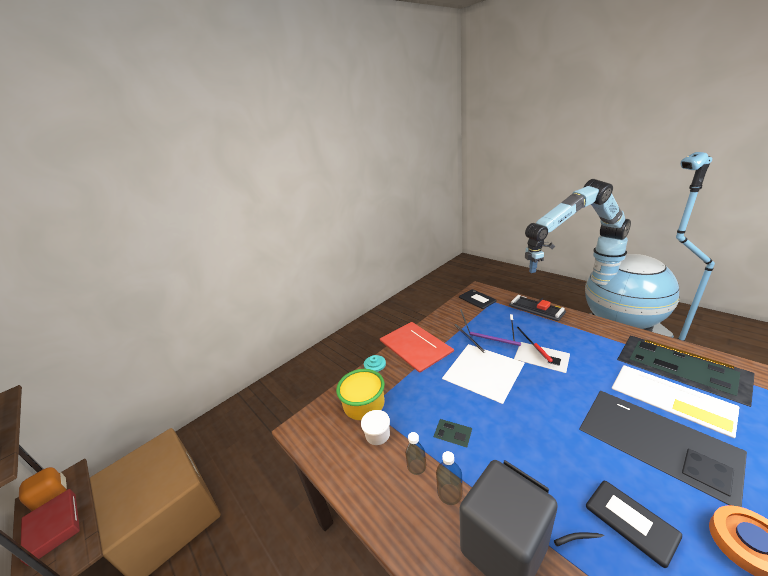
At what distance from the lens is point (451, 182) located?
389.8cm

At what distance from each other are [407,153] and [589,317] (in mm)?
2281

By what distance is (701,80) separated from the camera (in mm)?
2340

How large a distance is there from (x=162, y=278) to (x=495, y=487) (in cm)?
214.5

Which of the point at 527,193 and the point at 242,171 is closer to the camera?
the point at 242,171

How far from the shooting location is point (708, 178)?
252.0 cm

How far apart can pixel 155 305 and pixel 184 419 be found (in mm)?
908

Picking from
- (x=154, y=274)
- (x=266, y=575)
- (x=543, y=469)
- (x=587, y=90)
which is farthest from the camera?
(x=587, y=90)

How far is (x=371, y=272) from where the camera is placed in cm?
335.8

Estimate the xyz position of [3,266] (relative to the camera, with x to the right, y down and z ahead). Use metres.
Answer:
(-1.823, -0.103, 1.582)

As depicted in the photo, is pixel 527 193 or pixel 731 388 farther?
pixel 527 193

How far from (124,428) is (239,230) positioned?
1.49 m

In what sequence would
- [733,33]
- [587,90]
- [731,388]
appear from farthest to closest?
[587,90]
[733,33]
[731,388]

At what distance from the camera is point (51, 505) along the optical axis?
1.39 meters

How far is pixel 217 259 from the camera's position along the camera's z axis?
2266 mm

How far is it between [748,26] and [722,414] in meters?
2.57

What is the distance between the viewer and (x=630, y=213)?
9.720ft

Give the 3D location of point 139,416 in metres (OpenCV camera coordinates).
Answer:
(-1.617, 0.850, 2.184)

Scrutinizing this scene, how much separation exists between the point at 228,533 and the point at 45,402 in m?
1.25

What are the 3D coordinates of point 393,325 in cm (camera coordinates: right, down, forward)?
(9.2, 36.3, 319.8)

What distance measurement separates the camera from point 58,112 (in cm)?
157.3

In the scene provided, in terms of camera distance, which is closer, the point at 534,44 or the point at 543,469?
the point at 543,469

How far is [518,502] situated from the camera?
31.64 inches
